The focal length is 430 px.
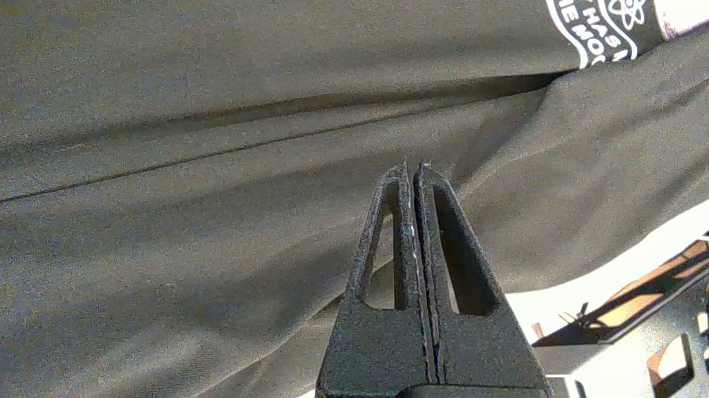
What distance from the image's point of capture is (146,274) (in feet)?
0.429

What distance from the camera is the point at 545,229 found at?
196 millimetres

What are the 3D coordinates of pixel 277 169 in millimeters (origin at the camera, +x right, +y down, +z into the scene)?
(-25, -10, 143)

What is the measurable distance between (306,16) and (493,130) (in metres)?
0.090

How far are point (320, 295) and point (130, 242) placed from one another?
0.207ft

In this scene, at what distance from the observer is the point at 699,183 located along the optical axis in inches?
9.42

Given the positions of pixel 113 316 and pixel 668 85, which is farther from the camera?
pixel 668 85

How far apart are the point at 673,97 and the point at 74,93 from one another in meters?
0.259

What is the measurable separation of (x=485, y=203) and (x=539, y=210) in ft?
0.101

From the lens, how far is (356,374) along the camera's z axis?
0.071m

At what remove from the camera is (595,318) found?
39.3 centimetres

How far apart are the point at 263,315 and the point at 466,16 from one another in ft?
0.429

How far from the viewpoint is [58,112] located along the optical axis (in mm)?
113

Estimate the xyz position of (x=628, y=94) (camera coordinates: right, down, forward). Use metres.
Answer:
(0.132, -0.050, 0.198)

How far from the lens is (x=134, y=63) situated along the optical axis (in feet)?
0.383

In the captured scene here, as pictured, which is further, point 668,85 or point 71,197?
point 668,85

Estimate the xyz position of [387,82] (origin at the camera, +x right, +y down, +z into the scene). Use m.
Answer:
(0.012, -0.041, 0.151)

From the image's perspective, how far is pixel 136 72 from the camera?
0.386 ft

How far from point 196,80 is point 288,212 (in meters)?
0.050

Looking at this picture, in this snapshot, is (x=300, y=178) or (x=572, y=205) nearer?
(x=300, y=178)

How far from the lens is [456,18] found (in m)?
0.155
